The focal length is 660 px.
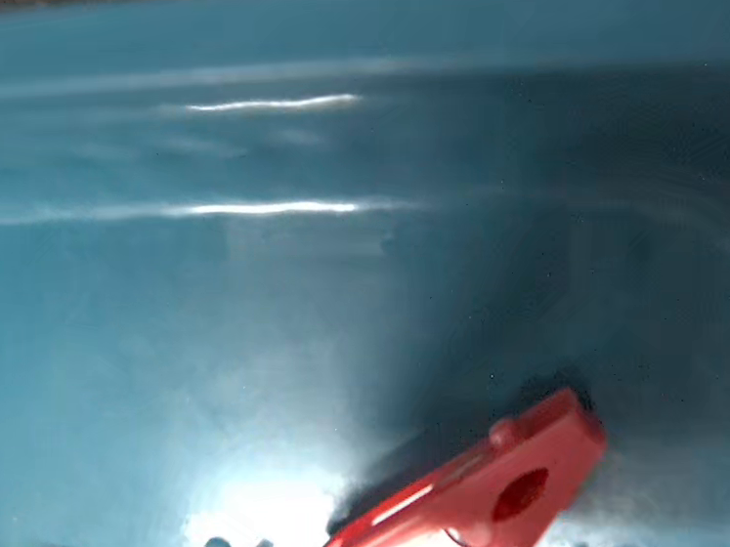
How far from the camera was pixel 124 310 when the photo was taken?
123 millimetres

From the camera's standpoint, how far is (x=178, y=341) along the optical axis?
0.122 m

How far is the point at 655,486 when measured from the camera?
0.360 ft

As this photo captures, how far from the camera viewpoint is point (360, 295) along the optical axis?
0.114m

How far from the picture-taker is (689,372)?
0.105 meters

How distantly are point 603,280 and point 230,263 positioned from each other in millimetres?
63

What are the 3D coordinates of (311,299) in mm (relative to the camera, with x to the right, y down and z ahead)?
(-9, 5, 115)

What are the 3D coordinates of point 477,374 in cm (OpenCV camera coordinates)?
(1.9, 1.7, 11.2)

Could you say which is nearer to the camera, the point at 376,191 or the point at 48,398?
the point at 376,191

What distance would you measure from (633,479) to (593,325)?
0.087ft

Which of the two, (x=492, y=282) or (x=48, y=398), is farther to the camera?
(x=48, y=398)

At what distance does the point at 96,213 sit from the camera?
0.395 feet

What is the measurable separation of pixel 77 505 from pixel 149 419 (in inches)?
1.04

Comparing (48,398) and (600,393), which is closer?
(600,393)

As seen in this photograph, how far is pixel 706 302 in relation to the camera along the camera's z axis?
10.3cm

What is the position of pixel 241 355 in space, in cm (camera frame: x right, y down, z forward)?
(-2.3, 1.4, 12.0)

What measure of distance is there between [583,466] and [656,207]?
0.128 feet

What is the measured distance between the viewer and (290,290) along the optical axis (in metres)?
0.116

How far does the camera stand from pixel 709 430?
0.349ft

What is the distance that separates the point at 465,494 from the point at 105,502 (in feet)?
0.247

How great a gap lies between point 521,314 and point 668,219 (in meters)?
0.026
